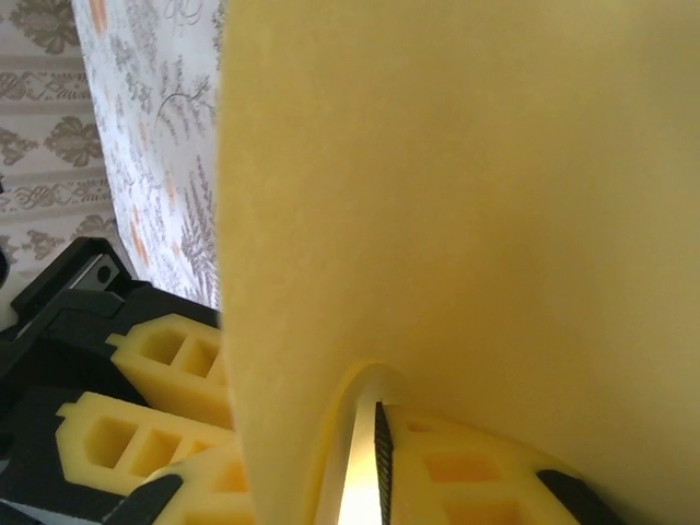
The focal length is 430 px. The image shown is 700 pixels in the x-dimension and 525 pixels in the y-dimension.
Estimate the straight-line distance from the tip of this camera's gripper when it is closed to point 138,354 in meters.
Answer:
0.06

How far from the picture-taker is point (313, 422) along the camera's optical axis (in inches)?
3.21

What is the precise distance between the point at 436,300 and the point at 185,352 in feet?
0.25

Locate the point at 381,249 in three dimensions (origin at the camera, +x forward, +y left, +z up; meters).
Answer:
(0.077, -0.005, 0.002)

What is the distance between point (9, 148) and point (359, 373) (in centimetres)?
63.8

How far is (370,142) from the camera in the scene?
70mm

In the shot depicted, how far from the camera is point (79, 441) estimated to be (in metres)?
0.10

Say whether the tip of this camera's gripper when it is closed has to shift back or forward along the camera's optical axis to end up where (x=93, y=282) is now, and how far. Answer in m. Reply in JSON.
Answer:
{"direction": "forward", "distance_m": 0.052}

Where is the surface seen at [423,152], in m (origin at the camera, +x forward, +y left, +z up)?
(0.067, -0.011, 0.017)

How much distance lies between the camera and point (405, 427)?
7.9 cm

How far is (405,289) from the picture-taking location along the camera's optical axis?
0.08 m

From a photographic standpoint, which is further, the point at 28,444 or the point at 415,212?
the point at 28,444

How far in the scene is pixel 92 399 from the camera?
104 mm

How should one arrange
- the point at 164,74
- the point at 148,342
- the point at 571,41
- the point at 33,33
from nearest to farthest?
the point at 571,41
the point at 148,342
the point at 164,74
the point at 33,33

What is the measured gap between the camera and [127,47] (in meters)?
0.26

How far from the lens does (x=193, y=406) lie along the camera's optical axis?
0.12 m

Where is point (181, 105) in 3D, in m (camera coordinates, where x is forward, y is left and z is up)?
(0.191, 0.078, 0.070)

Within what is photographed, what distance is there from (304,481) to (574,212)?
5.3 centimetres

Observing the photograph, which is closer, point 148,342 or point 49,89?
point 148,342

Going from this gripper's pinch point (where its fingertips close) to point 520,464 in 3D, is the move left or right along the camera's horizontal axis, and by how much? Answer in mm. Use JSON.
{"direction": "right", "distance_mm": 24}

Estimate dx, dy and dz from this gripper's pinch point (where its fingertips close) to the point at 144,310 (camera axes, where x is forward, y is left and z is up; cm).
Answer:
(3.2, 6.3, 2.1)

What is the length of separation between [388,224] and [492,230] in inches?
0.71

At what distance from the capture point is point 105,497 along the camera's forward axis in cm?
9.0

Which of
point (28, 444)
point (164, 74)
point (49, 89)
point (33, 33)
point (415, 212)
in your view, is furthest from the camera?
point (49, 89)

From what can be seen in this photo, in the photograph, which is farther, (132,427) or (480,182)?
(132,427)

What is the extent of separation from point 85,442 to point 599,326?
108mm

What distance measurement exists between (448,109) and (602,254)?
0.03 m
